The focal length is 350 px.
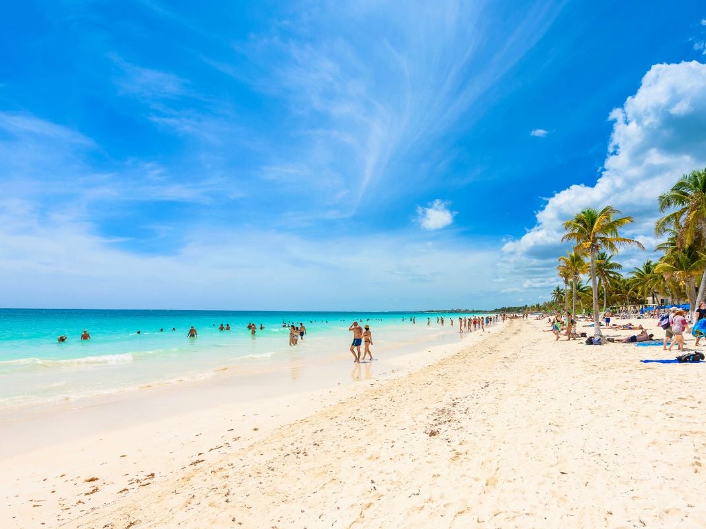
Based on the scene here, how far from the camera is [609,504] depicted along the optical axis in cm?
345

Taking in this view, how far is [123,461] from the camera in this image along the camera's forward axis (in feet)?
20.0

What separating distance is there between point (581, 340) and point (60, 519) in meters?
24.5

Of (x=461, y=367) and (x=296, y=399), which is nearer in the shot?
(x=296, y=399)

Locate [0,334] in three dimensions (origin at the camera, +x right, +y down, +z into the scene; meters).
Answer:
(-39.49, 7.92, 40.72)

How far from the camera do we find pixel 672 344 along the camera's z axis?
43.8 ft

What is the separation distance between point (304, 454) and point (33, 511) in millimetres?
3484

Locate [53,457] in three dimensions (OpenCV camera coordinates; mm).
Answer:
(-5273, 3427, 6363)

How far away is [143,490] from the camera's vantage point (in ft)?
16.2

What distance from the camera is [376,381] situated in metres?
11.9

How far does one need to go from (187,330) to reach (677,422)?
176 feet

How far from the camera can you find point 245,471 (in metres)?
5.17

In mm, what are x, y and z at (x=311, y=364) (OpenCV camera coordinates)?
(-2034, 4969, 17429)

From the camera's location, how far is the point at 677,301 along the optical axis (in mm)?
52796

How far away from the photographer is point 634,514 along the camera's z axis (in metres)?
3.27

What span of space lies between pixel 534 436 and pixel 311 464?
3421 millimetres

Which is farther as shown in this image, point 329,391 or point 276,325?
point 276,325

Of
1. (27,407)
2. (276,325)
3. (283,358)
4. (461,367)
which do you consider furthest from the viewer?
(276,325)

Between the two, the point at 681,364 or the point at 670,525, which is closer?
the point at 670,525

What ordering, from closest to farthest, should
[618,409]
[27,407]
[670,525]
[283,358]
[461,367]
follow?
[670,525], [618,409], [27,407], [461,367], [283,358]

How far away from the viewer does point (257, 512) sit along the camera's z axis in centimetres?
403

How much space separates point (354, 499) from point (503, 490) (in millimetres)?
1713

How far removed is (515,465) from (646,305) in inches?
3351
